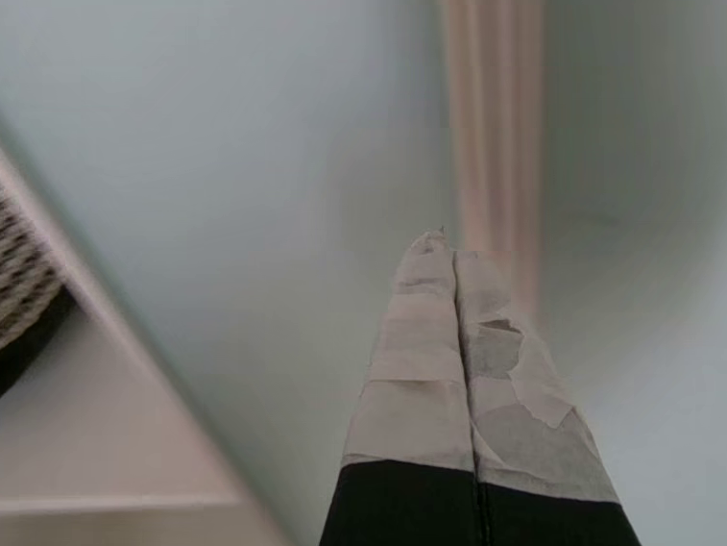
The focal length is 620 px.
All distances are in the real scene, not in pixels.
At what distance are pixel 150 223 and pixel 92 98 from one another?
4.7 cm

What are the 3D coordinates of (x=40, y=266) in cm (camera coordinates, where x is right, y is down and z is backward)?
(-30.0, -0.5, -59.2)

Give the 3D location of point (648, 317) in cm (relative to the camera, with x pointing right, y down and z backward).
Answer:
(10.2, 1.6, -21.7)

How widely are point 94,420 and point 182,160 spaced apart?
0.476 meters

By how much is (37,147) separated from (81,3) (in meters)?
0.053

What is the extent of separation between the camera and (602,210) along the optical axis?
190mm

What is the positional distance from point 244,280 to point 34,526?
103.2 centimetres

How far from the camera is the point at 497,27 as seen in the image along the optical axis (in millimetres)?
159

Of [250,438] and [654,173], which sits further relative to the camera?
[250,438]

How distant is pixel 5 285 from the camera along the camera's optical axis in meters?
0.570

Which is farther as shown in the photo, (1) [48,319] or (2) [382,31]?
(1) [48,319]

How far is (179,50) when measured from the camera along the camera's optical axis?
17.7cm

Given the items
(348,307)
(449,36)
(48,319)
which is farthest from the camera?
(48,319)

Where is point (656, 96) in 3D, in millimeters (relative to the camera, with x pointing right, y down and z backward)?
(79, -48, -166)

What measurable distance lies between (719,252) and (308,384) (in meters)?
0.170

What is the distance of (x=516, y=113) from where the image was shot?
17.4 cm

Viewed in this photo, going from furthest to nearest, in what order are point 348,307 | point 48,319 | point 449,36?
point 48,319
point 348,307
point 449,36

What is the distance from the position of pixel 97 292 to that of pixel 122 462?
373mm

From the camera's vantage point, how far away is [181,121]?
0.192 metres

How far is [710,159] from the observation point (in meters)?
0.175

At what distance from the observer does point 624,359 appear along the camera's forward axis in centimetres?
23.1

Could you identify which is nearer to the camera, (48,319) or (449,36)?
(449,36)

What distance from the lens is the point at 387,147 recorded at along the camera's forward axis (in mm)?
188
